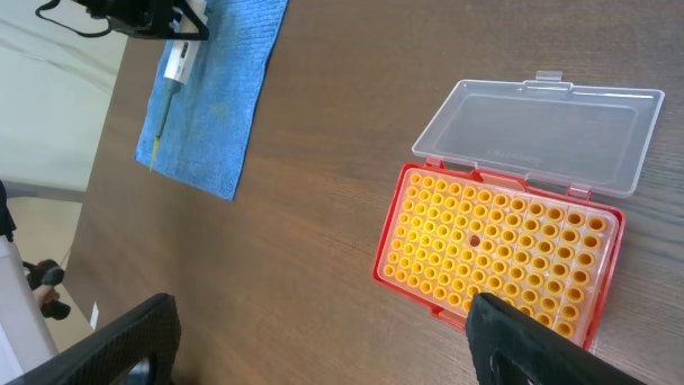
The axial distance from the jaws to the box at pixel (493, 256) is 4 inches.
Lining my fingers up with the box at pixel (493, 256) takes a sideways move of 4 inches to the right.
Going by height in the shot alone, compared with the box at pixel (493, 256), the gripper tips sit lower.
